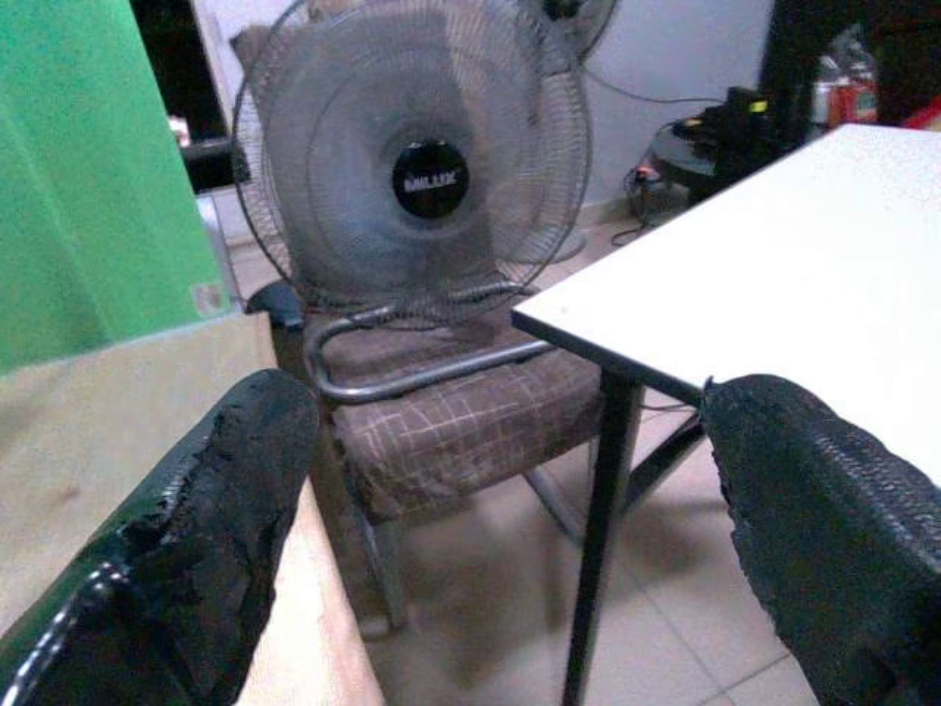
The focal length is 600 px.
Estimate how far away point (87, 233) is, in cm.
41.3
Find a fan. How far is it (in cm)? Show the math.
Pixel: (409, 133)
Opposite edges: (240, 199), (584, 106)
Size in pixels = √((584 - 240)² + (199 - 106)²) = 356 px
True size ≈ 46.7 cm
Depth = focal length × true size / size in pixels = 600 × 46.7 / 356 = 78.7 cm
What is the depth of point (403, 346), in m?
0.889
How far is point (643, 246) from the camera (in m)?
0.533
